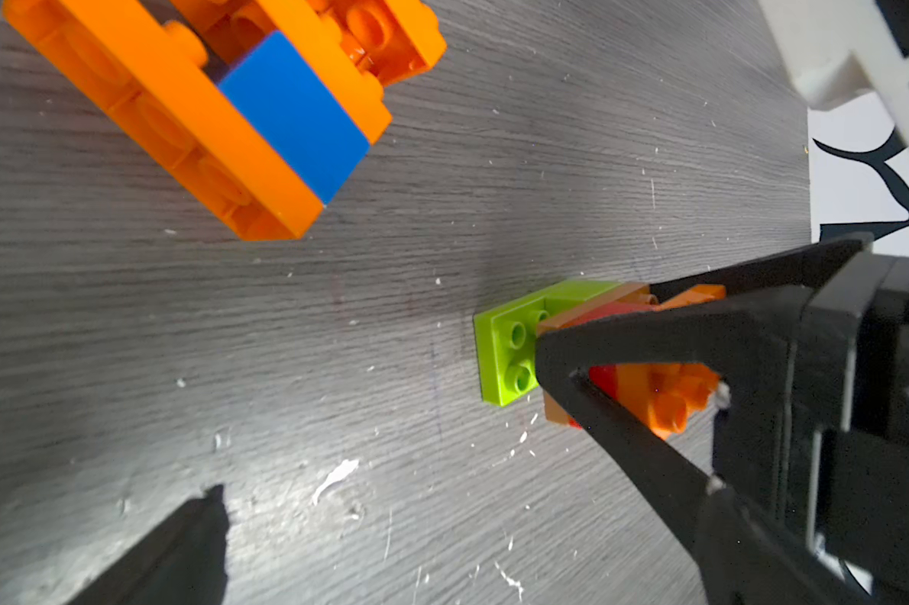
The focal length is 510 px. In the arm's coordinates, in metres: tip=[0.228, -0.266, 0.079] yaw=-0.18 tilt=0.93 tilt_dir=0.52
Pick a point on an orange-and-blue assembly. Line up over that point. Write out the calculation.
Orange-and-blue assembly: pixel (224, 28)
Going straight down, the gripper lands at: (283, 451)
Gap right in the image ≈ -0.024 m
Gap up in the image ≈ 0.099 m
Image right, in the arm's axes = (cos(yaw), sin(yaw)) = (cos(-0.18), sin(-0.18)) = (0.984, -0.179)
Image up, in the arm's axes = (-sin(yaw), cos(yaw)) = (0.179, 0.984)
Move = gap right * image right + gap up * image up = -0.024 * (0.984, -0.179) + 0.099 * (0.179, 0.984) = (-0.006, 0.102) m
Goal = tip + move = (0.228, -0.266) + (-0.006, 0.102) = (0.222, -0.164) m
Distance to move = sqrt((-0.006)^2 + 0.102^2) = 0.102 m
Lined up before moving (within 0.02 m)? 0.102 >= 0.02, so no
